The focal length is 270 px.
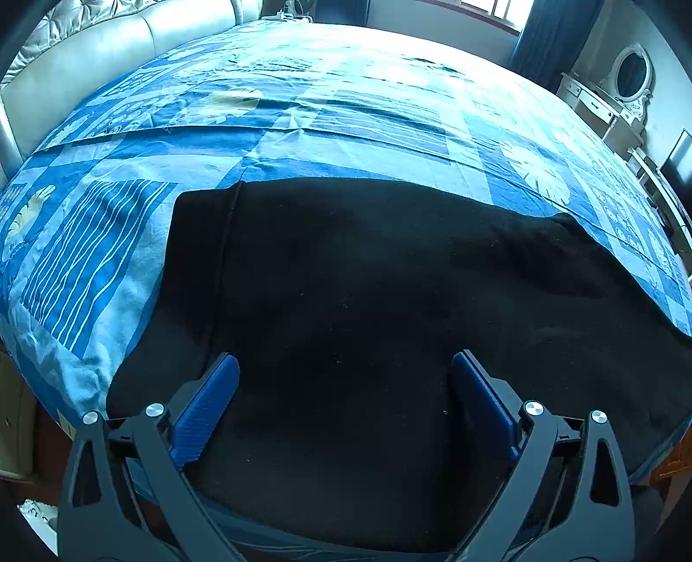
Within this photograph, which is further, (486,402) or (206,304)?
(206,304)

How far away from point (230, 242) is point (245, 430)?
3.55 inches

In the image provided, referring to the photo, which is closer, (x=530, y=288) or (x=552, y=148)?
(x=530, y=288)

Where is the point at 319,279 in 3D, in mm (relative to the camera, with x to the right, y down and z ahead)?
(-12, 0, 124)

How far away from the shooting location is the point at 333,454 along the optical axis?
0.302 feet

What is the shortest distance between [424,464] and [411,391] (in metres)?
0.035

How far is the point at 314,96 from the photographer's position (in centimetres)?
28.1

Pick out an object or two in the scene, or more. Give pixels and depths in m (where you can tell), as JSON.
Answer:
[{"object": "cream padded headboard", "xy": [87, 56]}, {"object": "blue patterned cover", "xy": [303, 143], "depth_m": 0.216}, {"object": "oval mirror", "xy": [627, 78]}]

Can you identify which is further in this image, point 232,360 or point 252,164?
point 252,164

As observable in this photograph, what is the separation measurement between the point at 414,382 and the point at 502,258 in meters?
0.093

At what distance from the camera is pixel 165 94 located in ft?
0.994

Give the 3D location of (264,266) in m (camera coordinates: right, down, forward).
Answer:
(-0.039, -0.007, 0.126)

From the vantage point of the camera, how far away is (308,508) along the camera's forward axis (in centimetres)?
7.7

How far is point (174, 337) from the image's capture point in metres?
0.110

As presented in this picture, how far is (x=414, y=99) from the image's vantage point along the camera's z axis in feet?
1.023

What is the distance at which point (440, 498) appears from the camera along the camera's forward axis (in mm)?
83

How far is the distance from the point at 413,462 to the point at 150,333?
0.461 feet

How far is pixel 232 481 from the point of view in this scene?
79mm
